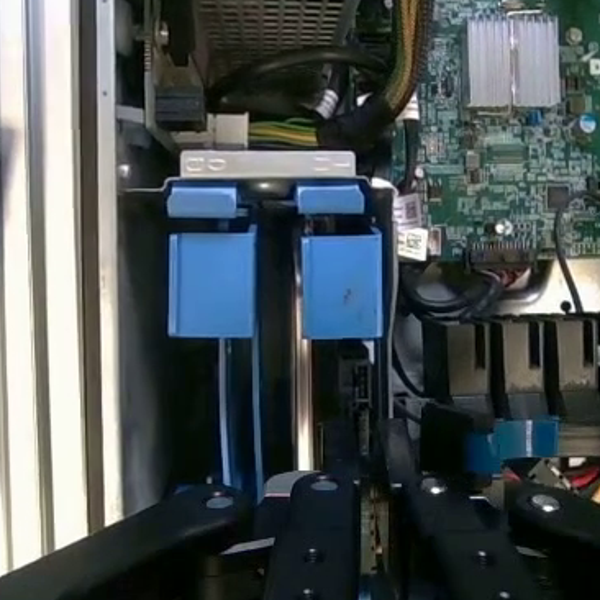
Operator: How much jaw opening does the finned aluminium heatsink located at column 510, row 50 require?
Robot: 4 cm
